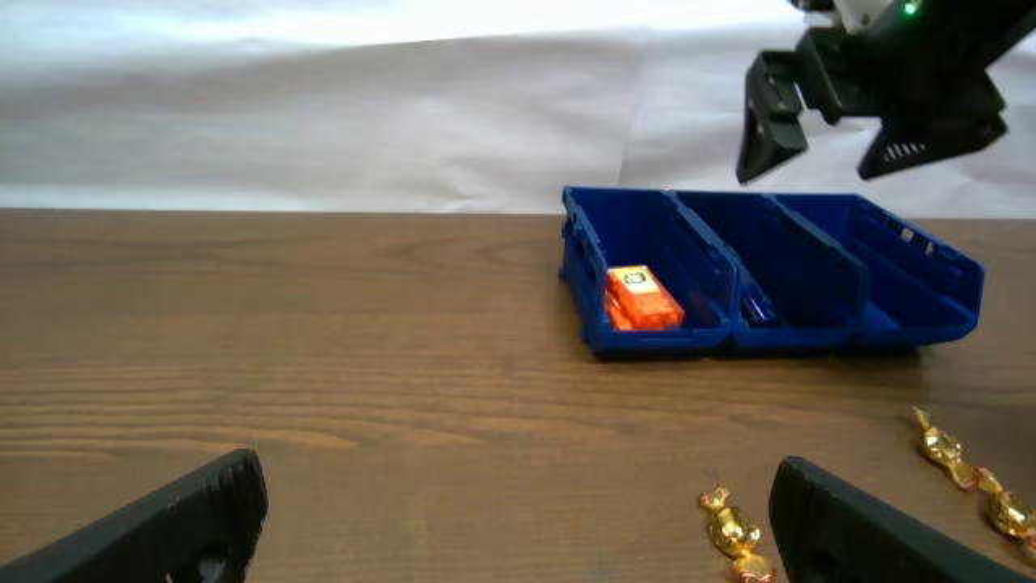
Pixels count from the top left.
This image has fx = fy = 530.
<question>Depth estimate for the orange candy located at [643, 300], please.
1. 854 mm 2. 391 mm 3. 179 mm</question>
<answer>2.</answer>
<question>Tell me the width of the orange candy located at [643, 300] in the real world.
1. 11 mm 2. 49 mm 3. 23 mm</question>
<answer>2.</answer>
